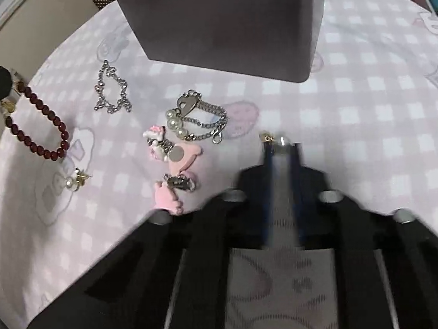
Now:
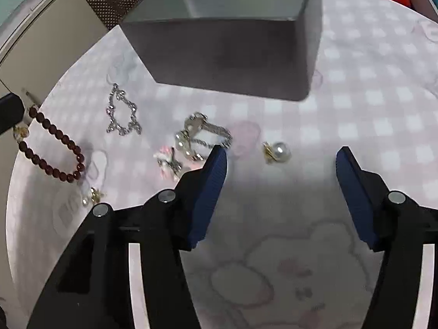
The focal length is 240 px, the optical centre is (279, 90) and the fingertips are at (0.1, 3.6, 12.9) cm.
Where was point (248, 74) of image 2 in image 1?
[246, 53]
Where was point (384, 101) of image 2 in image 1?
[386, 87]
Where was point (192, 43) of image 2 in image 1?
[190, 15]
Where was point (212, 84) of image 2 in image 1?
[208, 62]
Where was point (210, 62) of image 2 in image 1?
[206, 38]
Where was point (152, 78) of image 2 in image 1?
[145, 54]
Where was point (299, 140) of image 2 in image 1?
[298, 122]
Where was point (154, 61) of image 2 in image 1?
[148, 36]
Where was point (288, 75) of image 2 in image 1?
[288, 55]
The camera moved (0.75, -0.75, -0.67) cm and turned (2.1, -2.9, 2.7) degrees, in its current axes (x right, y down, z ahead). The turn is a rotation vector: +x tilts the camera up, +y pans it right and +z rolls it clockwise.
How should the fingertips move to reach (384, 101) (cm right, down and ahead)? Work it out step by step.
Match in image 1: (386, 87)
Lens distortion: small
With the camera's turn undone = (386, 87) rotated by (-2.1, 2.9, -2.7) degrees = (401, 90)
Disparity in x = 401 − 384 = 17 px
Pixels from centre = 401 − 279 = 122 px
Depth = (focal length × move right − pixels from centre × move ahead) ÷ disparity = (240 × 0.75 − 122 × (-0.67)) ÷ 17 = (180 − (-81.74)) ÷ 17 = 261.74 ÷ 17 = 15.4 cm
Right of the camera ≈ 7.2 cm
Down from the camera ≈ 0.7 cm
Offset = (right, down, depth) − fingertips = (7.2, 0.7, 15.4) − (0.1, 3.6, 12.9) = (7.1, -2.9, 2.5) cm
Between the fingers? no
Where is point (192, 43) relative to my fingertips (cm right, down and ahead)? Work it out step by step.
Match in image 1: (190, 15)
Lens distortion: too large to triangulate
Estimated depth ≈ 14.3 cm
Right of the camera ≈ -5.5 cm
Down from the camera ≈ -3.0 cm
Offset = (right, down, depth) − fingertips = (-5.5, -3.0, 14.3) − (0.1, 3.6, 12.9) = (-5.6, -6.6, 1.4) cm
Between the fingers? no
